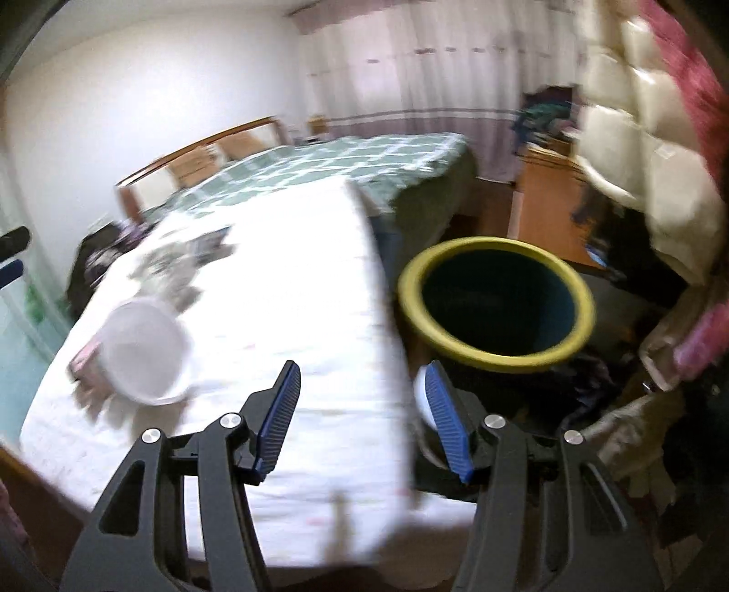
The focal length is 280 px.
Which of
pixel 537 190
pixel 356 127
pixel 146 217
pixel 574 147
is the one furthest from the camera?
pixel 356 127

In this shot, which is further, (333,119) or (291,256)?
(333,119)

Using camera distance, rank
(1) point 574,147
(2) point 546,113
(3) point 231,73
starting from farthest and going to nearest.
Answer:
(3) point 231,73
(2) point 546,113
(1) point 574,147

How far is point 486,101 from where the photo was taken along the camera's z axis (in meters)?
2.03

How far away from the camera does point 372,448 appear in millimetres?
146

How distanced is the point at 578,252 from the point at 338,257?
586 millimetres

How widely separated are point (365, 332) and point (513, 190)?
2806 millimetres

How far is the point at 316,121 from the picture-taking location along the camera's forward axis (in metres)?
3.07

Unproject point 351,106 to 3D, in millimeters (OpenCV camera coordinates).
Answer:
(-122, -2267, 2761)

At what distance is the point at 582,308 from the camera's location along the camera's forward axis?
0.826 feet

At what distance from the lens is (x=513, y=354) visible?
436 millimetres

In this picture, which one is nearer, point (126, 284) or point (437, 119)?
point (126, 284)

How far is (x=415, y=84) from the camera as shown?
226.5cm

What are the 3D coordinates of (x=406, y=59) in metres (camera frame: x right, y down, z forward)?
(0.465, -2.495, 2.113)

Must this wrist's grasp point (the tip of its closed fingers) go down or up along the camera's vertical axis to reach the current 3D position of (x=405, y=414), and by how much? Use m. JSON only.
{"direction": "down", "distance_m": 0.039}

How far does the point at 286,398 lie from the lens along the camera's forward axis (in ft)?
0.31

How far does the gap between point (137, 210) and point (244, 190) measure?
3.775 ft

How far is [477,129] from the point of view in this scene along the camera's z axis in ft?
7.38

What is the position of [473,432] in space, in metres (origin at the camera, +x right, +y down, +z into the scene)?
(0.033, 0.040, 0.071)

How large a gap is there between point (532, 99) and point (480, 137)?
2.544 ft

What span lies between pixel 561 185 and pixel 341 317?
3.718ft

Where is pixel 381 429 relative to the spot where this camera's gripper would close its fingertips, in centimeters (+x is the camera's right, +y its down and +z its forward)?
(1.1, 4.3, 2.6)

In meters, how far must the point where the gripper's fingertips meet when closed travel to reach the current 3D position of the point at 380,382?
0.06

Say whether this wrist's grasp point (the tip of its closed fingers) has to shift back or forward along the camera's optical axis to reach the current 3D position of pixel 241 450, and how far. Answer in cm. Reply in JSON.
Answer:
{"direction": "back", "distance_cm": 6.5}

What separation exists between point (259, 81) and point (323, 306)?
11.280 feet

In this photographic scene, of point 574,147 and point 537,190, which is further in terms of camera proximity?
point 574,147

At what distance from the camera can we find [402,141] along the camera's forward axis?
5.860ft
